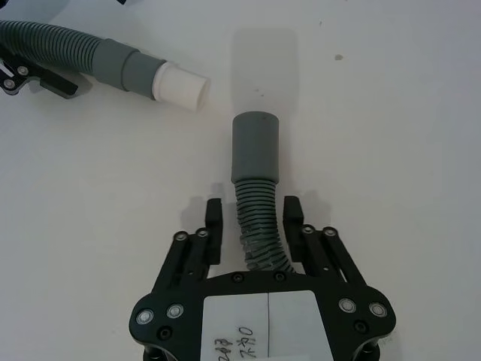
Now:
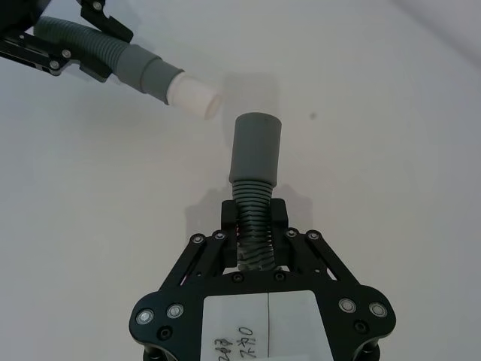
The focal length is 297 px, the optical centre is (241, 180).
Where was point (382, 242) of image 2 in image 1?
[404, 219]
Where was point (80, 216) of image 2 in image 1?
[73, 197]
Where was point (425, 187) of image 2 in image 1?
[454, 158]
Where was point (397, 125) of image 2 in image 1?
[424, 89]
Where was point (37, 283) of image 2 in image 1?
[32, 268]
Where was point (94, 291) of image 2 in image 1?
[92, 275]
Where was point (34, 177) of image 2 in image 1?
[22, 155]
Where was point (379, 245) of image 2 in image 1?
[402, 223]
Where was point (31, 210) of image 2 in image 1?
[21, 190]
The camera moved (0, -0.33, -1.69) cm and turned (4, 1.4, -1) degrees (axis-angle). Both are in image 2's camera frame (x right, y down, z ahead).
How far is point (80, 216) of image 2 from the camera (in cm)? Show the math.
Same point in image 1: (73, 197)
Lens distortion: small
Without the rotation = (73, 197) rotated by (-4, -1.4, 1) degrees = (62, 215)
Shift in x = 62 - 80 = -18 px
Pixels from centre = 62 - 241 = -179 px
Depth = (focal length × move right - pixels from centre × move ahead) / shift = (297 × 0 - (-179) × (-1.69)) / (-18) = (0 - 302.51) / (-18) = -302.51 / (-18) = 16.8 cm
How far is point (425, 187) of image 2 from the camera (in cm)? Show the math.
Same point in image 1: (454, 158)
Lens distortion: small
Without the rotation = (454, 158) rotated by (-4, -1.4, 1) degrees = (443, 183)
Shift in x = 443 - 425 = 18 px
Pixels from centre = 443 - 241 = 202 px
Depth = (focal length × move right - pixels from centre × move ahead) / shift = (297 × 0 - 202 × (-1.69)) / 18 = (0 - (-341.38)) / 18 = 341.38 / 18 = 19.0 cm
